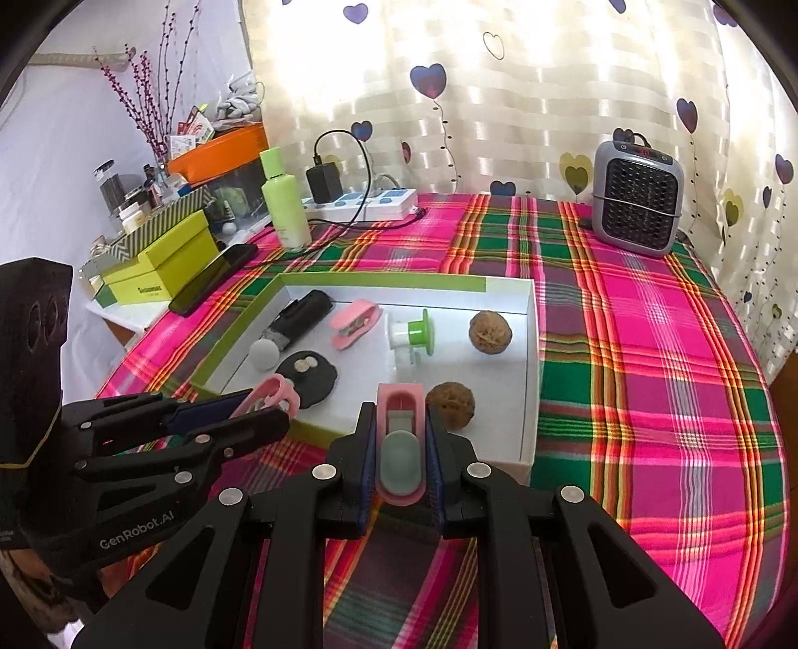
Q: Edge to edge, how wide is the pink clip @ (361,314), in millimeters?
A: Around 26 mm across.
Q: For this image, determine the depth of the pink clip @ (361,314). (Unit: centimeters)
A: 24.2 cm from the camera.
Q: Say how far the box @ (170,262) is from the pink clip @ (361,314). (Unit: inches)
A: Roughly 15.3 in.
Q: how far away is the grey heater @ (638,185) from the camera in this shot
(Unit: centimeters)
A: The depth is 23.2 cm.
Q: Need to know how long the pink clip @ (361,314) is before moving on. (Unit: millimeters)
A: About 45 mm, I think.
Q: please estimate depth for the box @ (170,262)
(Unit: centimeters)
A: I'd estimate 39.2 cm.
